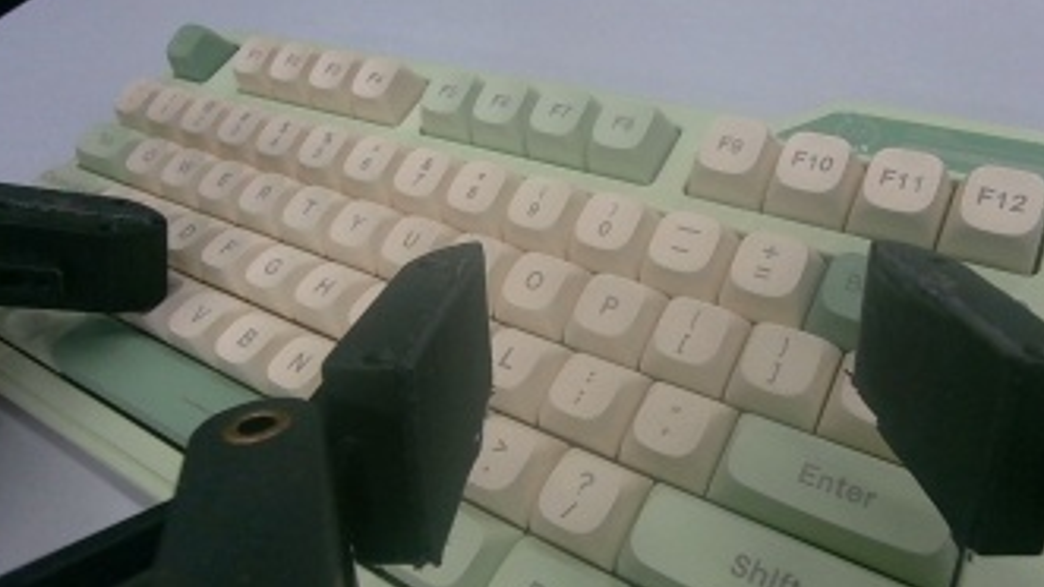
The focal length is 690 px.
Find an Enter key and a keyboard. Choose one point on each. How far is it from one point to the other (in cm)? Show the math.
Enter key: pixel (805, 484), depth ≈ 11.7 cm
Keyboard: pixel (698, 528), depth ≈ 11.6 cm
Difference across the image ≈ 2.0 cm
Depth difference = 11.7 - 11.6 = 0.1 cm
Total distance = √(difference across the image² + depth difference²) = √(2.0² + 0.1²) = 2.0 cm
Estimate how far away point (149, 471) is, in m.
0.16
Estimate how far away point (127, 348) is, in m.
0.17
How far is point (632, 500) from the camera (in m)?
0.12
